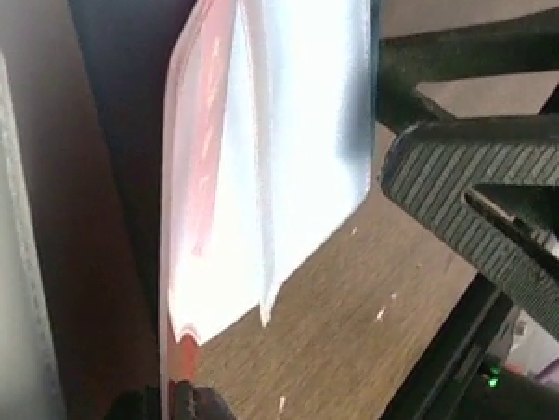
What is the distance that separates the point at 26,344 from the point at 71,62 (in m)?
0.036

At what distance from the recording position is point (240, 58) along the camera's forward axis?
11.6 cm

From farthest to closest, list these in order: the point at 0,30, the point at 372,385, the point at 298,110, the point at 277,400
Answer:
the point at 372,385 > the point at 277,400 > the point at 298,110 > the point at 0,30

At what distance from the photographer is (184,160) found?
0.107 meters

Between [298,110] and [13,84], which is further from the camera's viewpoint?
[298,110]

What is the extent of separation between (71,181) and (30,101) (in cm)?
1.6

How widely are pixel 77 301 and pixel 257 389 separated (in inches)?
3.58

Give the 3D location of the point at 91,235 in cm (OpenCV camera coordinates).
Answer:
(-2.8, 0.4, 10.6)

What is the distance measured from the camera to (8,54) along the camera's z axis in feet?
0.258

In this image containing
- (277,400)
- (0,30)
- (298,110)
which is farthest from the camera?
(277,400)

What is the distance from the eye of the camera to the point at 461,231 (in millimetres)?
154

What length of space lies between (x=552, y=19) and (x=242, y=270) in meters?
0.091

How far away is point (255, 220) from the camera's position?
0.140m

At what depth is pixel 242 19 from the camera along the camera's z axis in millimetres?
112

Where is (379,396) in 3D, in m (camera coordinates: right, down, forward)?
(0.039, 0.074, 0.305)

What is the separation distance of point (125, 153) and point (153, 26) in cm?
1.9

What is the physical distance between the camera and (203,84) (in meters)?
0.107

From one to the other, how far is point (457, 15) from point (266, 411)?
13.2cm

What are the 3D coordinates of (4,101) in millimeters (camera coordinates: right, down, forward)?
(-30, -12, 76)

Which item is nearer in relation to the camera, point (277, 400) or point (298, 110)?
point (298, 110)

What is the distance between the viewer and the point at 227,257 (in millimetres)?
136

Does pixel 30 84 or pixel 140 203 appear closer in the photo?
pixel 30 84

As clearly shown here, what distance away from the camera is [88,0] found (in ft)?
0.288
